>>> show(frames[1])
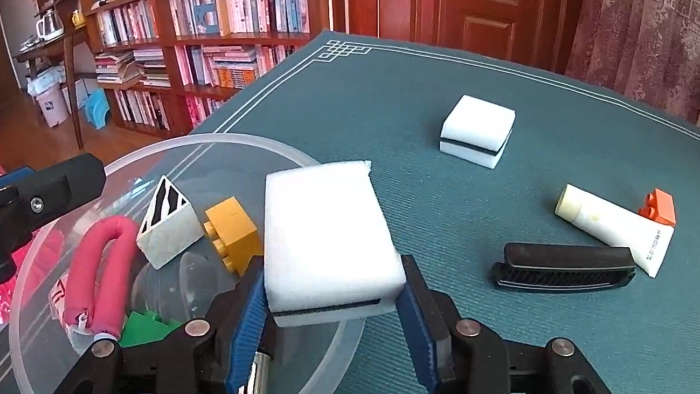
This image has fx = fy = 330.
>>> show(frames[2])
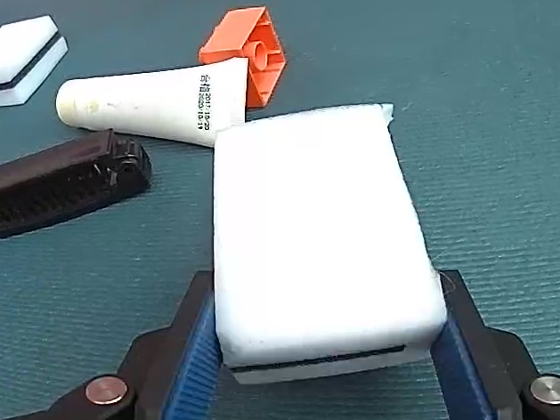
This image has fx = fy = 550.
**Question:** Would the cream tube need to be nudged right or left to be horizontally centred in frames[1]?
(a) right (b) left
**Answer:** b

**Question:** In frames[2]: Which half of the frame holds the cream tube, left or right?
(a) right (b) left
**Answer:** b

